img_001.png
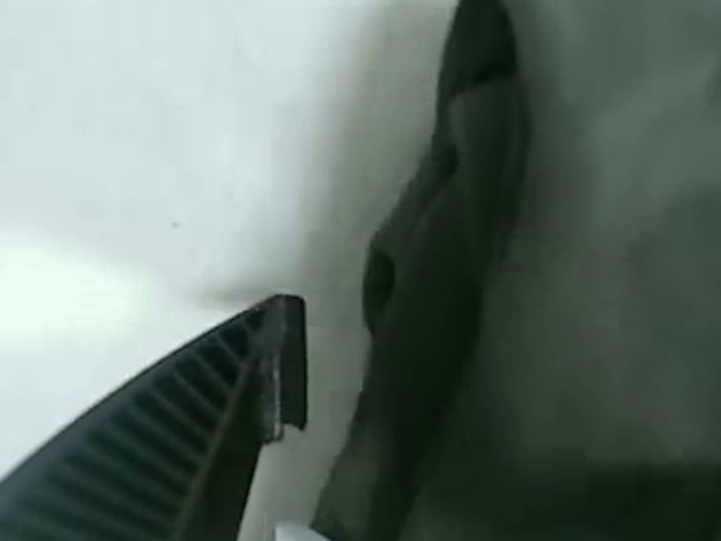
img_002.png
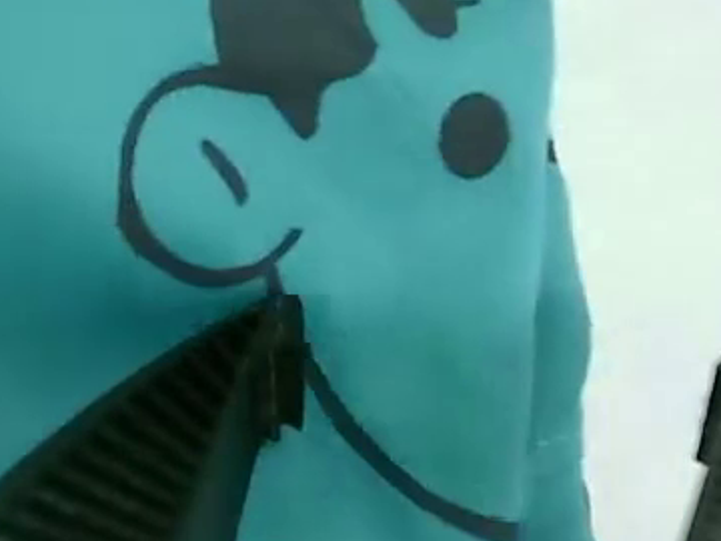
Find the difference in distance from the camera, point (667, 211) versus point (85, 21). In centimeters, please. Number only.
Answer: 3.8
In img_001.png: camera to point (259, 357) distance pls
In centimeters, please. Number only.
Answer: 11.8
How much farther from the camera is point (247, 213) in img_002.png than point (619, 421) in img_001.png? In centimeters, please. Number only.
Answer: 3.5
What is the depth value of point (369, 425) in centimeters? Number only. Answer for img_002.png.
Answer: 14.8
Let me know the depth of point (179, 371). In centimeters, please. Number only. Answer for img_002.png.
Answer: 11.3
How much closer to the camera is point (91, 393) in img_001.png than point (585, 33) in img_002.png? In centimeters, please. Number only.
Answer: 4.0
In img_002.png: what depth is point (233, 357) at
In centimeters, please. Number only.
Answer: 11.8
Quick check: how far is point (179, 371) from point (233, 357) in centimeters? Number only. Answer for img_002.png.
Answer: 0.8
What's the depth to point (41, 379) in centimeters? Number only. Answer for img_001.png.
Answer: 13.2
